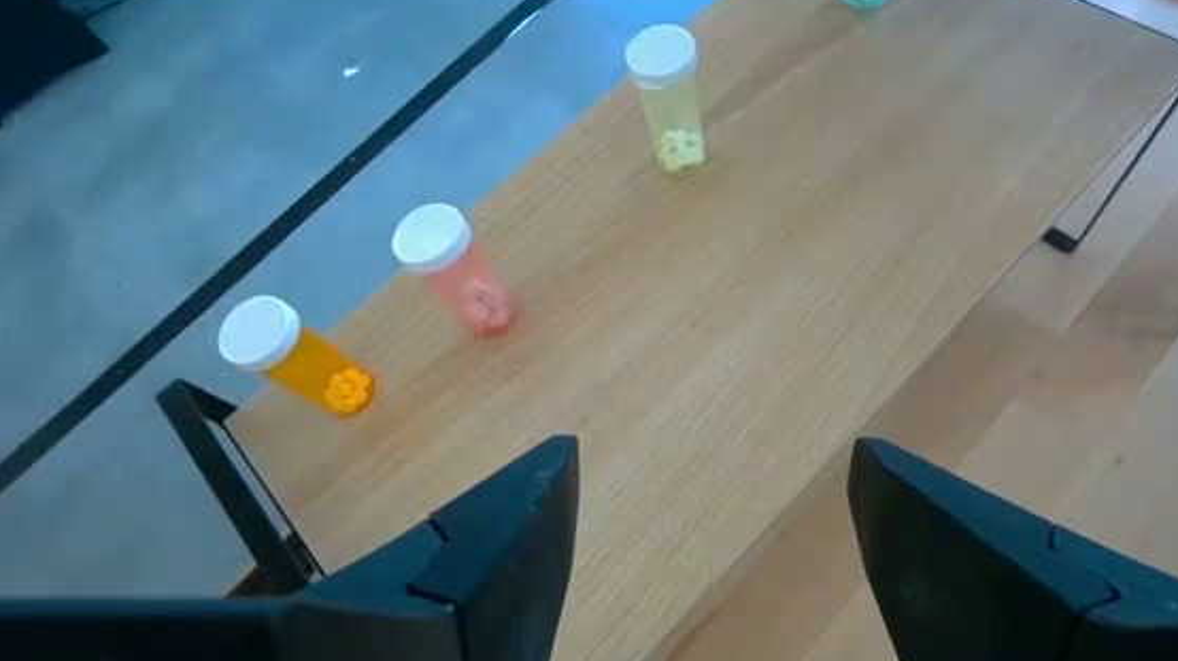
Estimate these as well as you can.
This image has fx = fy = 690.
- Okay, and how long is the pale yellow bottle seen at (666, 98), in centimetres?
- approx. 6.2 cm
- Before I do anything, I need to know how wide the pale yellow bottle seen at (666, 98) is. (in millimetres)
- approx. 24 mm
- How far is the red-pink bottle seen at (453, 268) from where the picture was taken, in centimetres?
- approx. 24.5 cm
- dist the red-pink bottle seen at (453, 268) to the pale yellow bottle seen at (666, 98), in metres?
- approx. 0.106 m
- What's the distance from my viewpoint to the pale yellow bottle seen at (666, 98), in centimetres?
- approx. 26.8 cm
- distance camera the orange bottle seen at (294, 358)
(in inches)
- approx. 9.7 in
